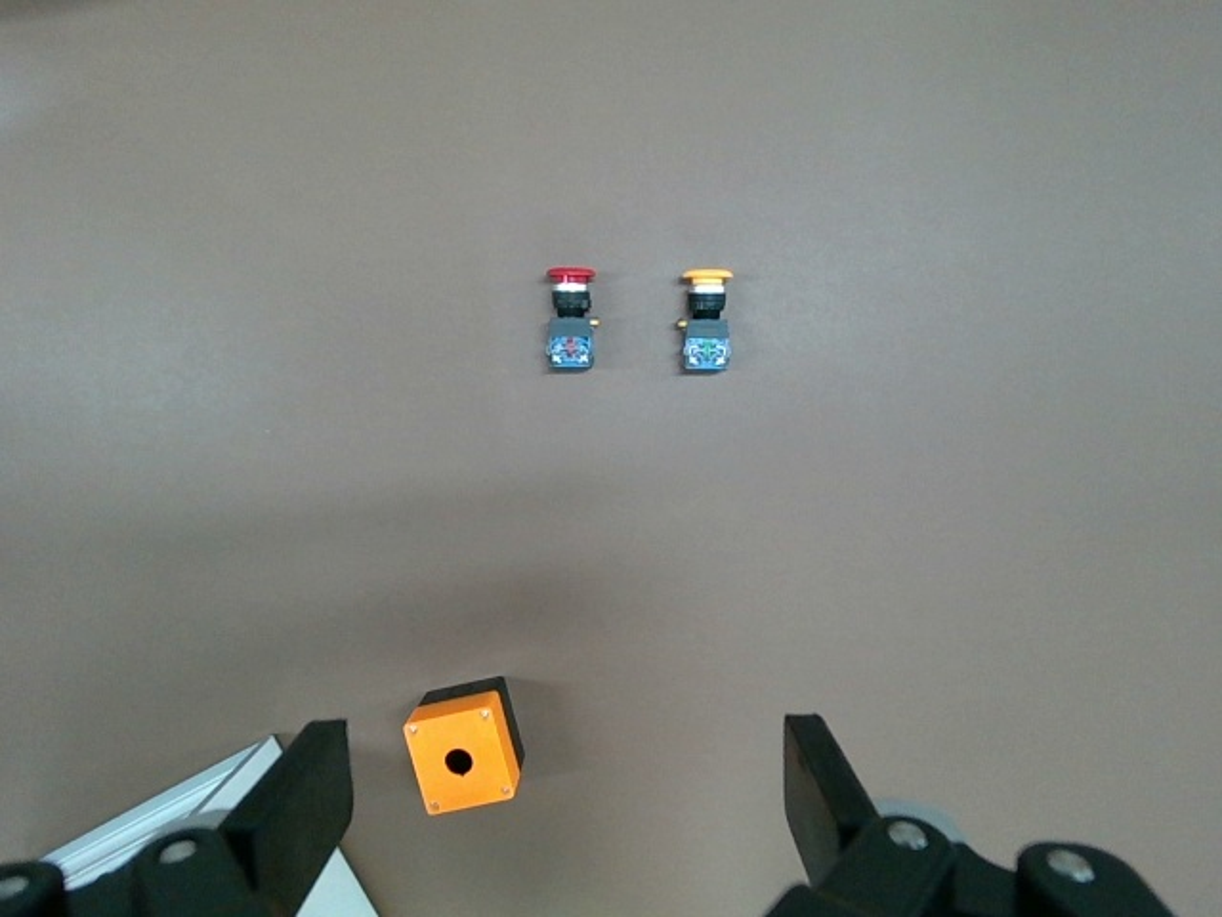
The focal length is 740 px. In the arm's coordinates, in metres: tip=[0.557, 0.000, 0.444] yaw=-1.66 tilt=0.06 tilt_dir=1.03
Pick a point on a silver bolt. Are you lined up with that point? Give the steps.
Silver bolt: pixel (1066, 864)
Spot straight below the gripper: (625, 484)
Gap right in the image ≈ 0.072 m
Gap up in the image ≈ 0.013 m, after correcting for the viewing angle (in raw pixels, the point is below the landing spot)
Image right, in the arm's axes = (cos(yaw), sin(yaw)) = (cos(-1.66), sin(-1.66)) = (-0.089, -0.996)
Image up, in the arm's axes = (-sin(yaw), cos(yaw)) = (0.996, -0.089)
Move = gap right · image right + gap up · image up = 0.072 · (-0.089, -0.996) + 0.013 · (0.996, -0.089) = (0.007, -0.073) m
New position = tip + move = (0.557, 0.000) + (0.007, -0.073) = (0.564, -0.073) m
Distance to move = √(0.007² + (-0.073)²) = 0.073 m
Lined up (within 0.02 m)? 0.073 ≥ 0.02, so no
